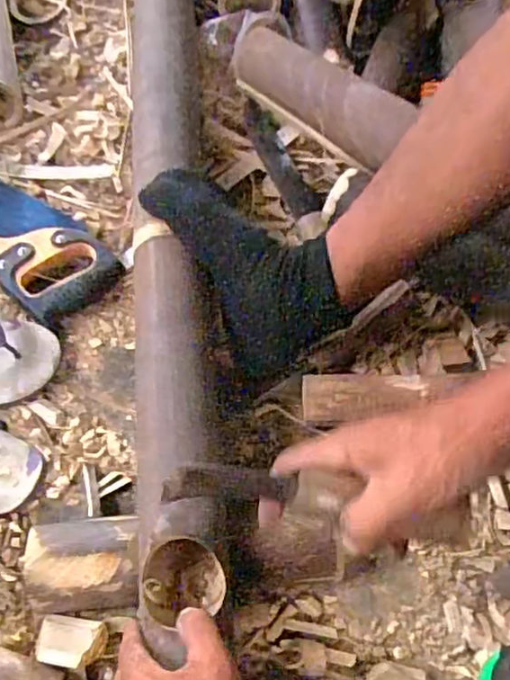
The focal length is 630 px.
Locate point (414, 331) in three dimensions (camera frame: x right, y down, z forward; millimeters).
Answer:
(165, -4, 674)

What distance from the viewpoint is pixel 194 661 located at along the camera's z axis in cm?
38.3

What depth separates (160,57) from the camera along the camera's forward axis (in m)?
0.768

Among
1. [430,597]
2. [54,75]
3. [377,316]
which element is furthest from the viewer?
[54,75]

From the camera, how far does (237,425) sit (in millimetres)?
615

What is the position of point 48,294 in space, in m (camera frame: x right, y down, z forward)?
(-0.219, -0.045, 0.666)

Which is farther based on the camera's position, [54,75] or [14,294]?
[54,75]

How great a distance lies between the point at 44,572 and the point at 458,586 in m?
0.373

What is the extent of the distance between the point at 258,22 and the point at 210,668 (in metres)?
0.683

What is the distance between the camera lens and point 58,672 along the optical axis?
19.20 inches

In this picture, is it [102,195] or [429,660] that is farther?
[102,195]

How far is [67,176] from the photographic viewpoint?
0.739m

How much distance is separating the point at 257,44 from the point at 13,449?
1.675 ft

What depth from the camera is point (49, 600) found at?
51.0 cm

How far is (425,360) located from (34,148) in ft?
1.694

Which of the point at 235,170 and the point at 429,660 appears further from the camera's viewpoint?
the point at 235,170

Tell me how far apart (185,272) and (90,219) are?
18.3 cm

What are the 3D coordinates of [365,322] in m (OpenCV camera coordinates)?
(0.111, -0.013, 0.654)

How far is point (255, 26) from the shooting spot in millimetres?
765

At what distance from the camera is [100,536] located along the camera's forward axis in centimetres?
52.2

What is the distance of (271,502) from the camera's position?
39.4 centimetres

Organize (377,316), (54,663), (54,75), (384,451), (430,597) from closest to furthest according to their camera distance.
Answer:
(384,451), (54,663), (430,597), (377,316), (54,75)

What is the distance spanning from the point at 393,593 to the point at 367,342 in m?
0.253
